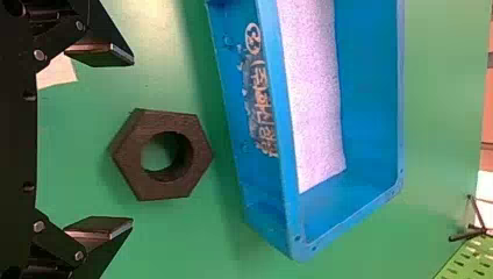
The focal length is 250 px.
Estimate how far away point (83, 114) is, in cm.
24.2
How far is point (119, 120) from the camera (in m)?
0.259
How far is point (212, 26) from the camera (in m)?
0.283
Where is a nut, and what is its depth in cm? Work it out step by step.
Position in the image: (169, 183)
Opposite edges: (112, 155), (212, 155)
Size in pixels = 212 - 112 = 100 px
Physical size: about 9.3 cm
Depth = focal length * physical size / size in pixels = 250 * 9.3 / 100 = 23.2 cm
